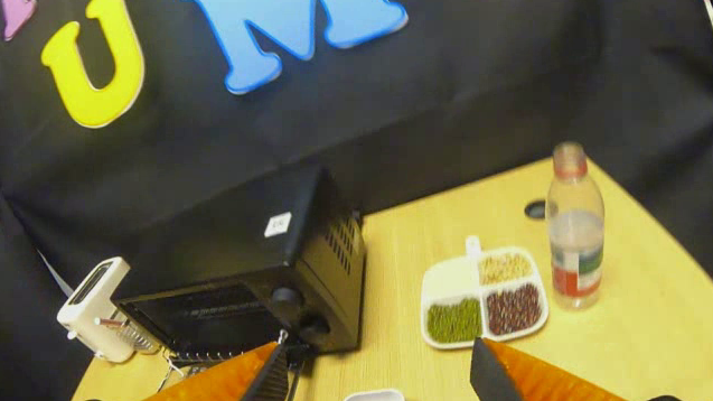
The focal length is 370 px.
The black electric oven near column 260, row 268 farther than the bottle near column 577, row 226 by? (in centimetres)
Approximately 6.8 cm
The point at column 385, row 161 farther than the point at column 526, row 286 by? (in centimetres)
Approximately 26.0 cm
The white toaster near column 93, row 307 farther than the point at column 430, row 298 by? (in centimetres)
Approximately 10.4 cm
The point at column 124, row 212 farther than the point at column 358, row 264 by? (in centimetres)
Approximately 19.7 cm
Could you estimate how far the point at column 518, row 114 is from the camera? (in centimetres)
Approximately 59.0 cm
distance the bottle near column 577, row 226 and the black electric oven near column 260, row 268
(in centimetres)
Approximately 31.4 cm
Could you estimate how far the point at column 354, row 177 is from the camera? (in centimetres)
Approximately 66.9 cm
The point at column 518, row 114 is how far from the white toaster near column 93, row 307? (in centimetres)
Approximately 92.6 cm
